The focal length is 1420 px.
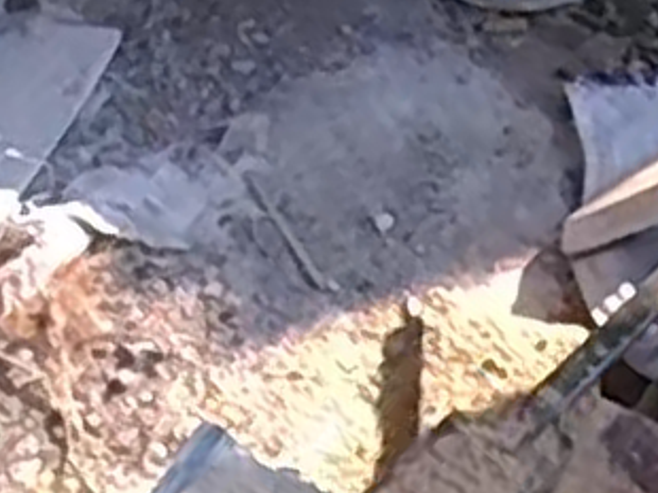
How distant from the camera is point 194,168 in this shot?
93.2 centimetres

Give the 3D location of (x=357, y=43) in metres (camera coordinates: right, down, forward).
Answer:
(0.020, -0.140, 0.986)

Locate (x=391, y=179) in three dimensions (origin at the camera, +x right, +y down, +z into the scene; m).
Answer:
(0.040, -0.043, 0.911)

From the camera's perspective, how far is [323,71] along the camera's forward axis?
3.199 ft

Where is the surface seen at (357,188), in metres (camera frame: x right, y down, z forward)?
(0.019, -0.037, 0.909)

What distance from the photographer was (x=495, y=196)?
0.896 metres

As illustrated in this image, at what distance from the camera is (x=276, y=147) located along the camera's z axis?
93.7 cm

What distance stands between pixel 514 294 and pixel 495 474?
0.137m

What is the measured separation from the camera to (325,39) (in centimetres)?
99.1

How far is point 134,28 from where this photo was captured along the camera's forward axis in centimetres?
101.8

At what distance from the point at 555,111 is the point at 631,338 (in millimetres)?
217

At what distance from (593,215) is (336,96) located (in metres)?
0.212

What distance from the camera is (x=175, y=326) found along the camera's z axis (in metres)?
0.854

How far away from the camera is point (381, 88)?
3.157ft

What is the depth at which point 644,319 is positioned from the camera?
2.501 feet
